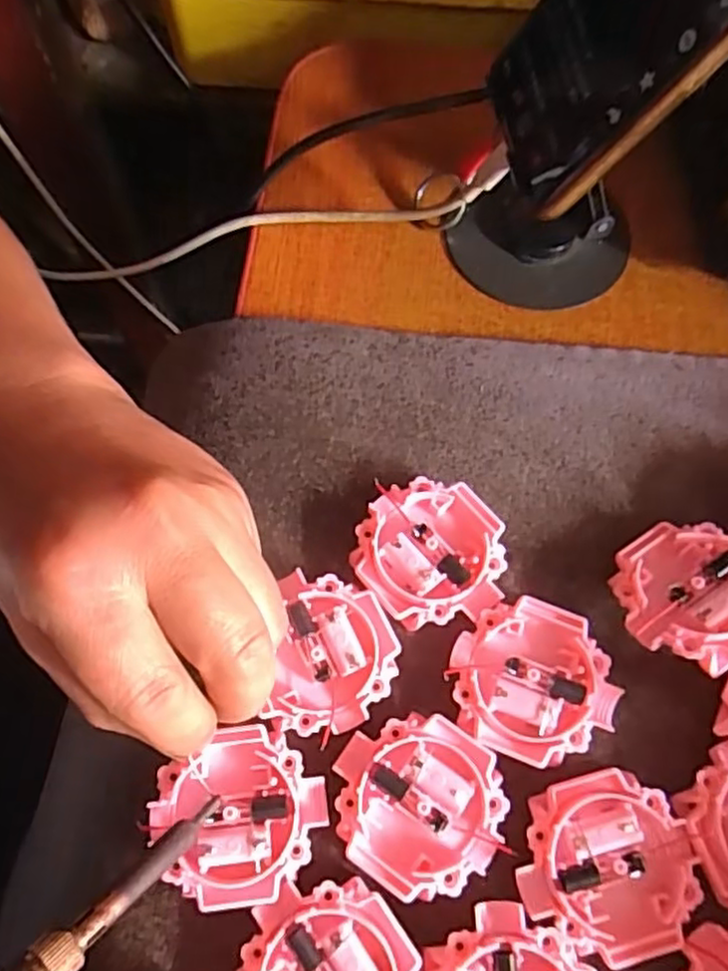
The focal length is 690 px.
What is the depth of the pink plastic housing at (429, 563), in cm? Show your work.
Edges: (350, 556), (506, 556)
True span: about 5.7 cm
Span in pixels = 506 - 350 = 156 px
Depth = focal length * true span / span in pixels = 690 * 5.7 / 156 = 25.2 cm
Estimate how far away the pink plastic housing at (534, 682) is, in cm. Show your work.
Edges: (452, 692), (621, 692)
True span: about 5.8 cm
Span in pixels = 621 - 452 = 169 px
Depth = focal length * true span / span in pixels = 690 * 5.8 / 169 = 23.7 cm
